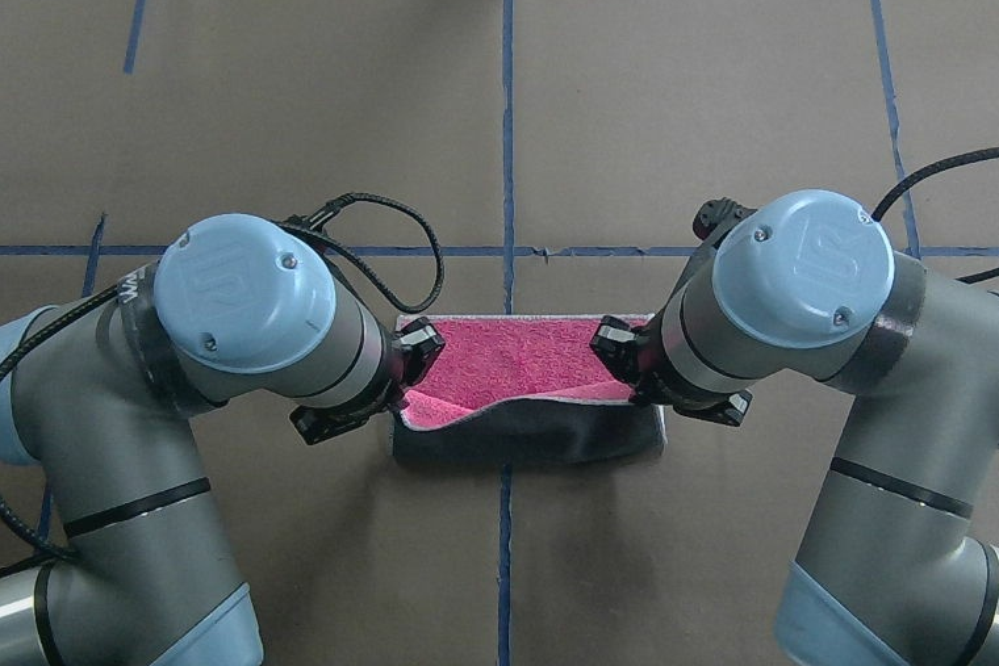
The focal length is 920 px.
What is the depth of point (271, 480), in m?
0.817
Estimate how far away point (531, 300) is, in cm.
88.0
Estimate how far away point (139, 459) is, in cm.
46.2
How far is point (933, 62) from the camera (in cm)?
97.9
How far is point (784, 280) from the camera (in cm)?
43.1
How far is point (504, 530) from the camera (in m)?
0.800
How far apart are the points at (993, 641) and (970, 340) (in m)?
0.150
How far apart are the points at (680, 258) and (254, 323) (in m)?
0.549
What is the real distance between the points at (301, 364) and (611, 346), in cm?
26.1
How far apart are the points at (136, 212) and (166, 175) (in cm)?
4.9
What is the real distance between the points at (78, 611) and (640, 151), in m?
0.678
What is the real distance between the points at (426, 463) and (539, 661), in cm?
19.6
